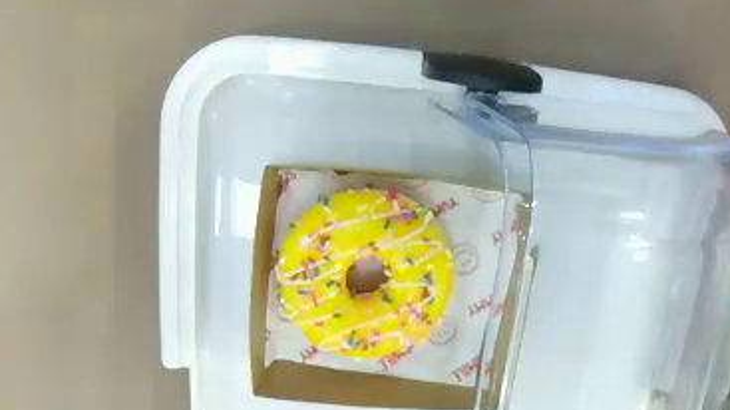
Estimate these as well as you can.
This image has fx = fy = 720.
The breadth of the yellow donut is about 90 millimeters.
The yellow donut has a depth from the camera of 368 millimeters.
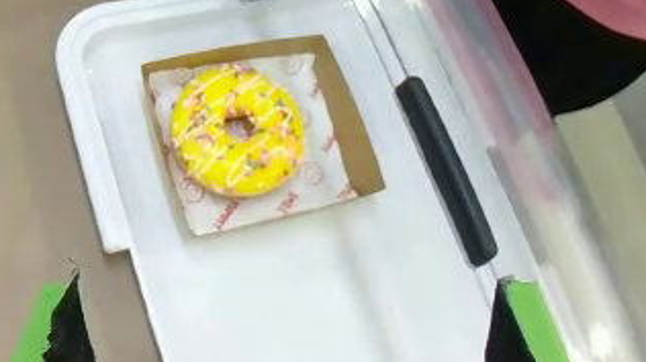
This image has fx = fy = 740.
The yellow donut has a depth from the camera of 500 millimeters.
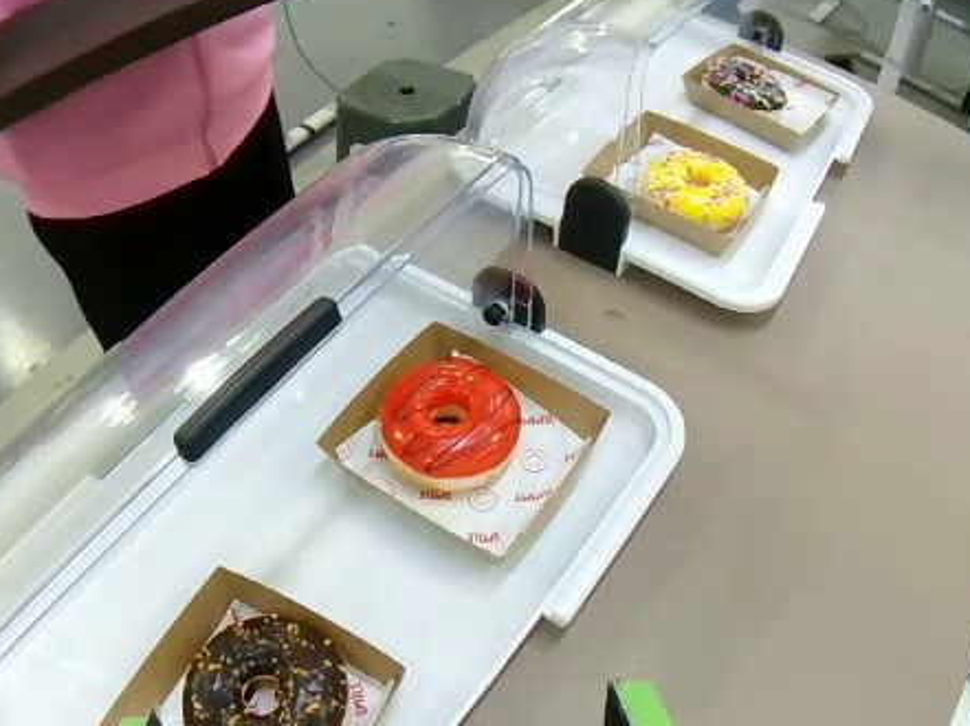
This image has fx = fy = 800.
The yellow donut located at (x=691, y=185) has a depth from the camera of 604 millimeters.
